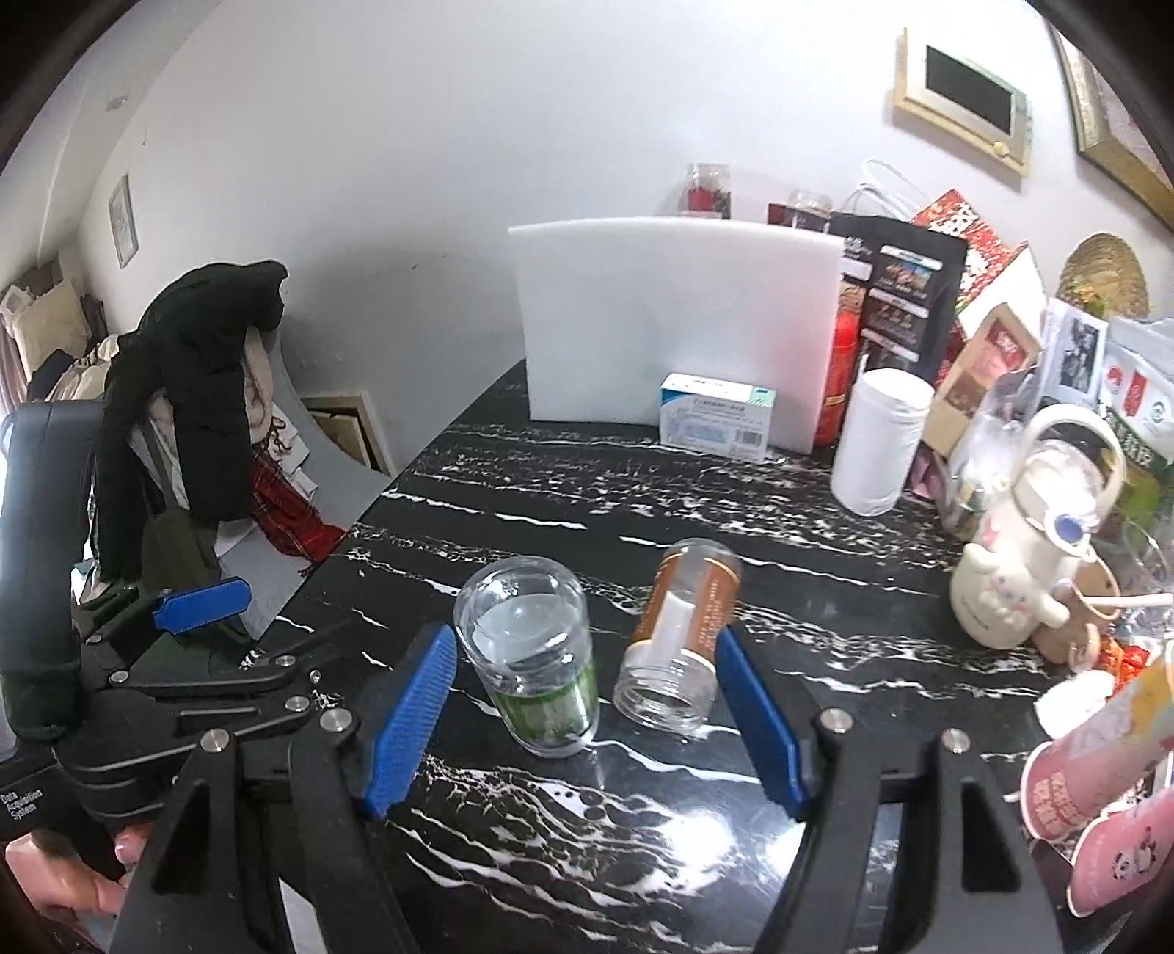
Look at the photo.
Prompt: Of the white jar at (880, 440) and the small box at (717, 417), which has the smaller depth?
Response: the white jar

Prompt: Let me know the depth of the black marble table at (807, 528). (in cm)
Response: roughly 39.1 centimetres

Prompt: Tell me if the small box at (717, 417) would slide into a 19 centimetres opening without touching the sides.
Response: yes

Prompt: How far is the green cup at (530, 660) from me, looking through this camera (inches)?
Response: roughly 6.9 inches

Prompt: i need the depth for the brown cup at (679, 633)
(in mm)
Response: roughly 252 millimetres

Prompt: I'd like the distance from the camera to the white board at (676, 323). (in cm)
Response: roughly 44.9 centimetres

